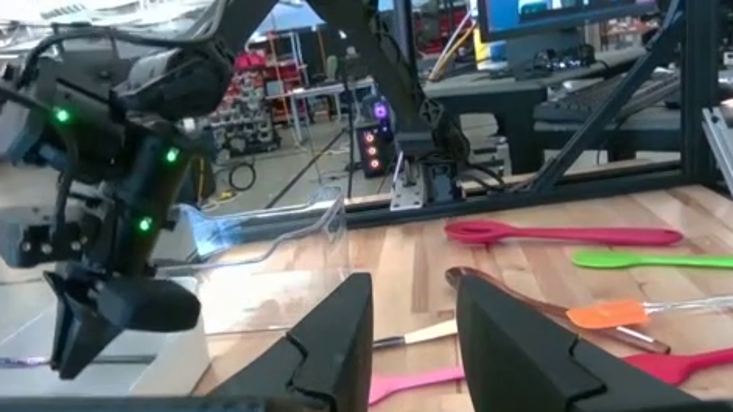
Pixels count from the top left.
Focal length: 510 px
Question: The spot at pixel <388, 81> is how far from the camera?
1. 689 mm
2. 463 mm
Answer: 1

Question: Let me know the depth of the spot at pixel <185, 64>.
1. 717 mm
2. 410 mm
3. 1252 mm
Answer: 2

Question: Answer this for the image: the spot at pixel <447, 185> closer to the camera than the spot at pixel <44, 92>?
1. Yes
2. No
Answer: 2

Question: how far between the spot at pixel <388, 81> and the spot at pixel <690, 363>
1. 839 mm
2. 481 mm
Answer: 2

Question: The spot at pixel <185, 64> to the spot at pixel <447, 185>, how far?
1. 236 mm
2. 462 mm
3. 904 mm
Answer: 2

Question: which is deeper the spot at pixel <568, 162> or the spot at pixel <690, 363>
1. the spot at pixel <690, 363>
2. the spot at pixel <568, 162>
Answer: 2

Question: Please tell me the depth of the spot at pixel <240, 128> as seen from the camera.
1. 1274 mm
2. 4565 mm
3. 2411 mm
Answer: 2

